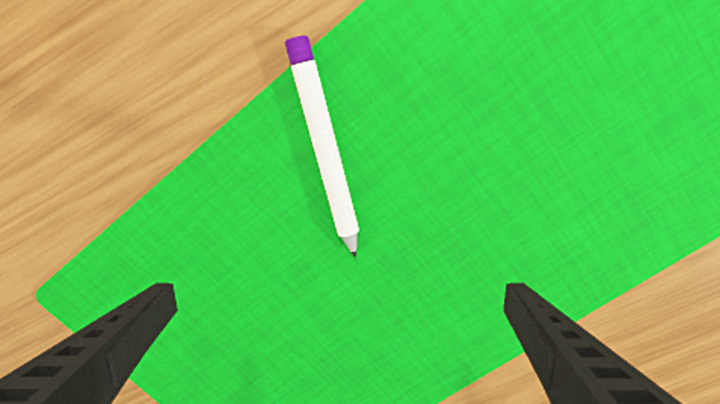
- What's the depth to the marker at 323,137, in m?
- The marker at 323,137 sits about 0.202 metres away.
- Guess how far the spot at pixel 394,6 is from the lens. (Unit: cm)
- Estimated at 19.3 centimetres.
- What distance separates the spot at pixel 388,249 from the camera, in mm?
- Roughly 232 millimetres from the viewpoint.
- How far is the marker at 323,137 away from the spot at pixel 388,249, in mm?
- Roughly 72 millimetres in a straight line.
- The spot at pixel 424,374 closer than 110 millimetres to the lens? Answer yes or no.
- No
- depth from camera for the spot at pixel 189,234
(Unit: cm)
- Approximately 23.2 centimetres.
